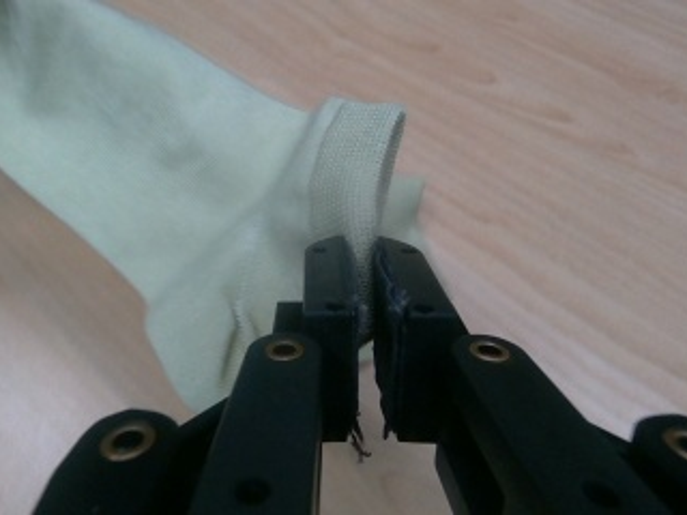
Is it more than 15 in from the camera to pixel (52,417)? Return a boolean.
false
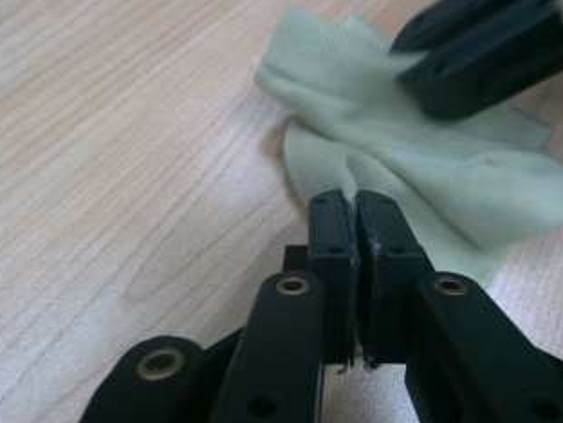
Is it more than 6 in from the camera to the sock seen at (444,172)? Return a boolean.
false
